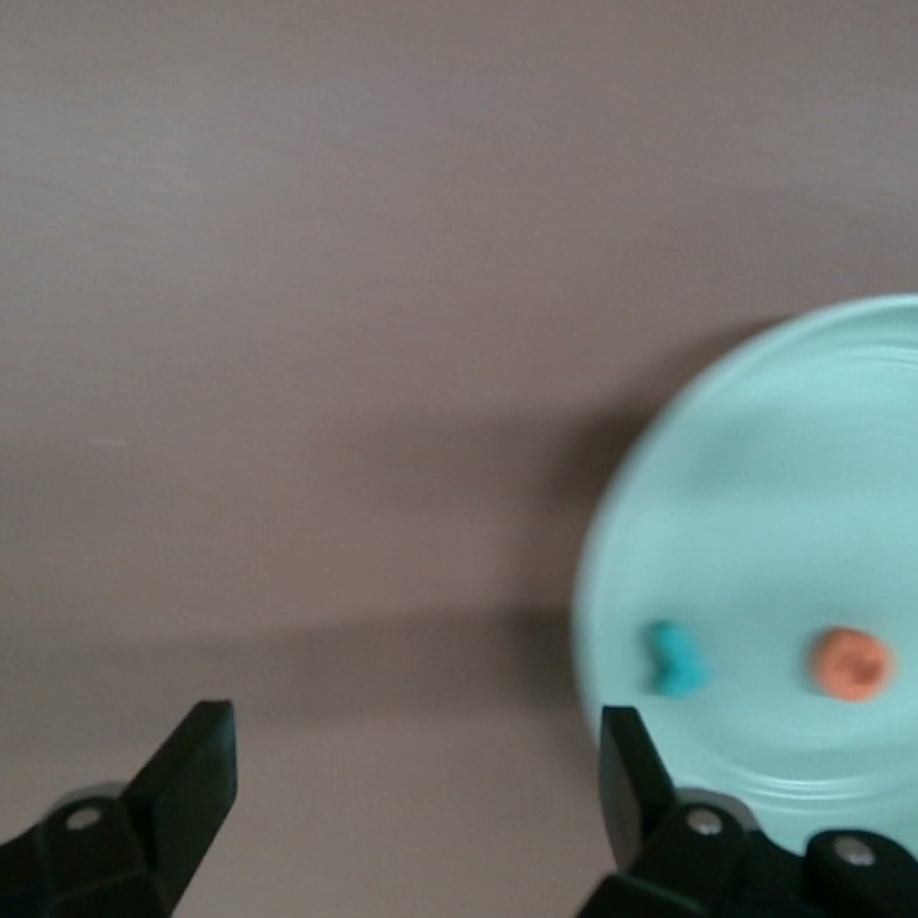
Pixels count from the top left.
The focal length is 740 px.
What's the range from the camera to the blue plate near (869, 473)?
247 millimeters
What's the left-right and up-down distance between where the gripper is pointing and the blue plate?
right 145 millimeters, then up 46 millimeters
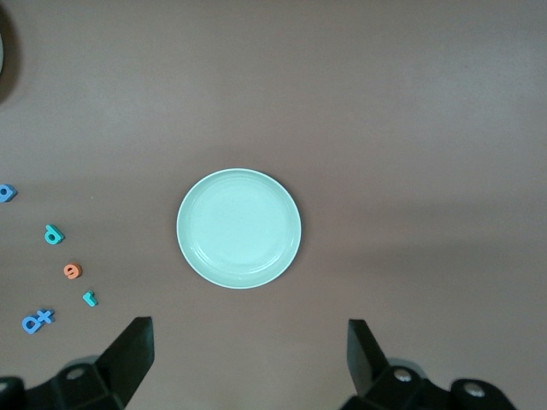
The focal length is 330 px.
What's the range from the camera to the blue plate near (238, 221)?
544 millimeters
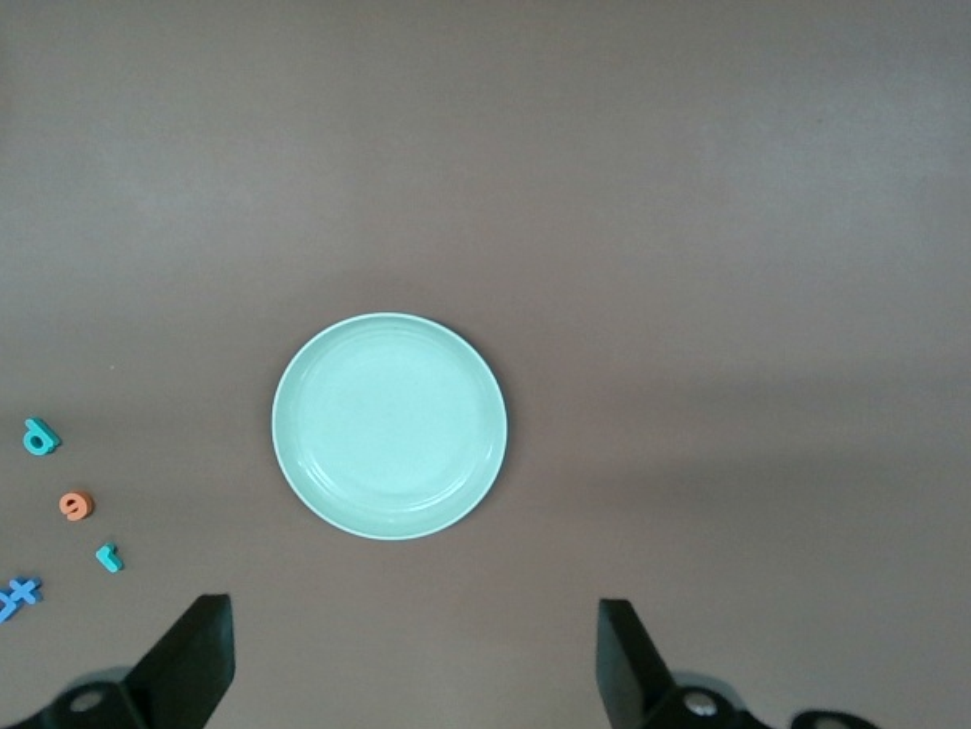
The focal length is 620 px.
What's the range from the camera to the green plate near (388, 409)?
539 millimeters
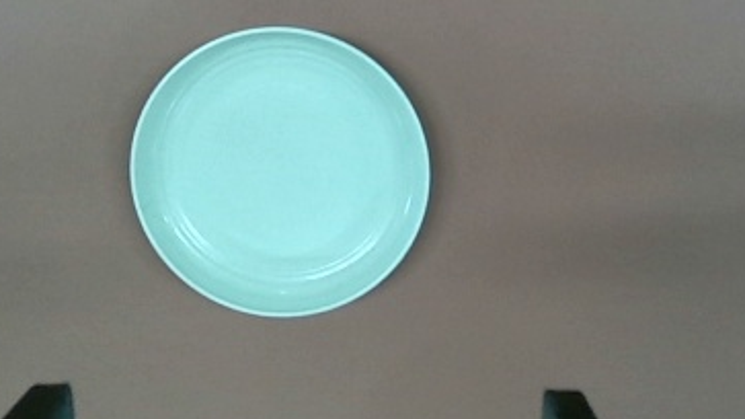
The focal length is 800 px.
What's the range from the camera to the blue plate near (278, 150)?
543 millimeters
